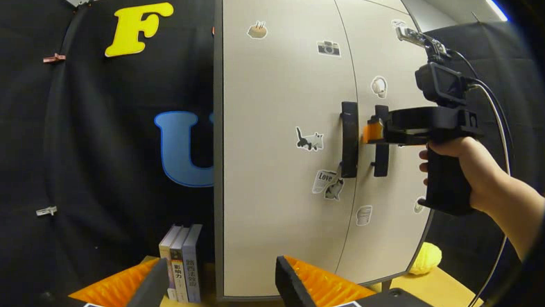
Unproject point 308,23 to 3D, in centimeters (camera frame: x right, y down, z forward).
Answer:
(9.3, -29.7, 38.3)

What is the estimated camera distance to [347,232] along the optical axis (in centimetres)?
43.5

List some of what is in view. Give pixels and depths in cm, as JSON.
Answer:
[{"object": "shoe cabinet", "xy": [291, 133], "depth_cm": 39.4}]

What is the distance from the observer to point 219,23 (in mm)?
356

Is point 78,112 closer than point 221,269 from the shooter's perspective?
No

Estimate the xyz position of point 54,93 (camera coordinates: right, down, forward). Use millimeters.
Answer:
(-829, -287, 521)

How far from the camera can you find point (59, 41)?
1.607 ft

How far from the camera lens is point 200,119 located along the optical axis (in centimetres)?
75.0

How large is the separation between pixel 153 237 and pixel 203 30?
0.966 metres

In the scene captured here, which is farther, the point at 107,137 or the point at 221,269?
the point at 107,137

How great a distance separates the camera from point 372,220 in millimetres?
437

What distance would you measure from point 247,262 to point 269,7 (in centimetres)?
60.8

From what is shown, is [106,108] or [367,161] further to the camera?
[106,108]

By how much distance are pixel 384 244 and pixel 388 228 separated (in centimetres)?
4.7

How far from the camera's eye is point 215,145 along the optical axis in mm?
374

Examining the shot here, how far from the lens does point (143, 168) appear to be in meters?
0.711

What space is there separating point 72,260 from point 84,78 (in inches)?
35.72

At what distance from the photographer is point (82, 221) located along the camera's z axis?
0.617 meters
